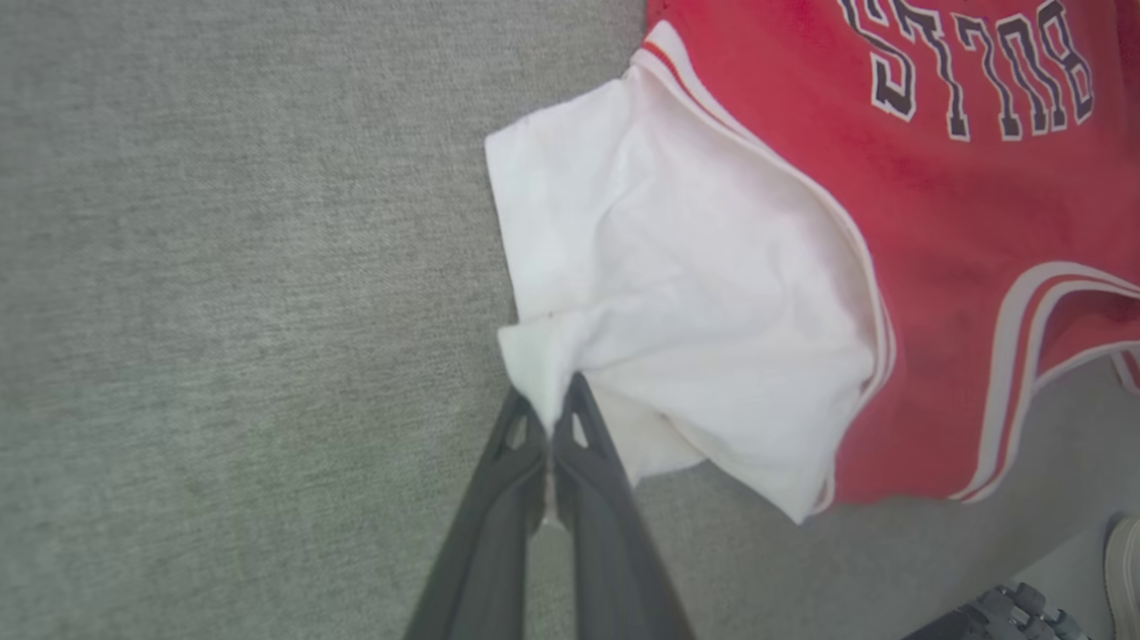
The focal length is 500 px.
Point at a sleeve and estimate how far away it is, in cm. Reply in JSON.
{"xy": [692, 264], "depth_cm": 14.3}
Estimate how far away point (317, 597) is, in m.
0.118
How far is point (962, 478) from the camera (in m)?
0.162
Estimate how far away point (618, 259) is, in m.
0.140
